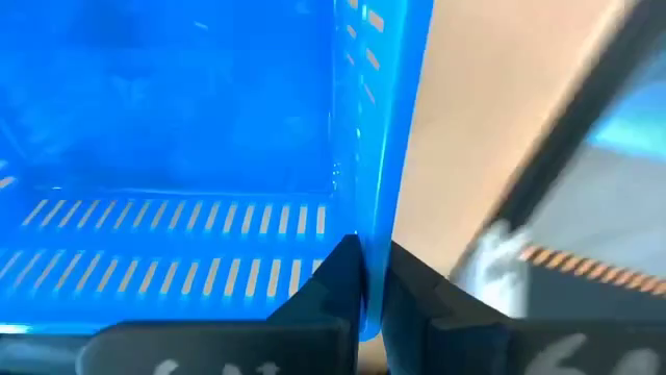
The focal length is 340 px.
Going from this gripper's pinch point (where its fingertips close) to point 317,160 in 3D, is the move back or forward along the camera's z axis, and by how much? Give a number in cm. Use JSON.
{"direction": "forward", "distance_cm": 6.2}

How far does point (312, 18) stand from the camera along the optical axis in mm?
135

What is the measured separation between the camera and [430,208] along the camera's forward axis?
0.206 m

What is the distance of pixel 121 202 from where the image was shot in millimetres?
173

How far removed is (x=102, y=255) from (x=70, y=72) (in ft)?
0.269

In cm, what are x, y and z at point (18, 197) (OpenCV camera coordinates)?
(-15.5, 0.3, 16.2)

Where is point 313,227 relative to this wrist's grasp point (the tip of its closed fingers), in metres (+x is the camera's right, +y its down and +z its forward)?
(-0.021, -0.001, 0.059)

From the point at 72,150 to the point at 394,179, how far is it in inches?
6.66

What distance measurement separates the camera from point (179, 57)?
5.54 inches

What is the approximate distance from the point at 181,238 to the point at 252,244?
0.035 metres

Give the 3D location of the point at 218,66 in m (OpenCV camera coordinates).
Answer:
(-0.050, -0.053, 0.144)

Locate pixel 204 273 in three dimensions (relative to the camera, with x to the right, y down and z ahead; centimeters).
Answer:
(-6.0, 3.7, 15.2)

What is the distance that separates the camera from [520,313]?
25.6 cm

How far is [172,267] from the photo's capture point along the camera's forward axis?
15.3 cm

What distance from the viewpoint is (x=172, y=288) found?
147 millimetres

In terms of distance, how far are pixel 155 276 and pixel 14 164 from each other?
0.297 ft

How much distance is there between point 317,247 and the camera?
6.35 inches

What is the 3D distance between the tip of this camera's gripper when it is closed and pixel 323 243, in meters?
0.055

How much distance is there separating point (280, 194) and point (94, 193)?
0.097 metres

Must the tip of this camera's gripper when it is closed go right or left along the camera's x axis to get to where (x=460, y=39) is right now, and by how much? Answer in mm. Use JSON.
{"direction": "right", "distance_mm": 51}

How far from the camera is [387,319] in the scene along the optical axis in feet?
0.269

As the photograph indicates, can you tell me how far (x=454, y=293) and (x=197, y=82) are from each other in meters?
0.135
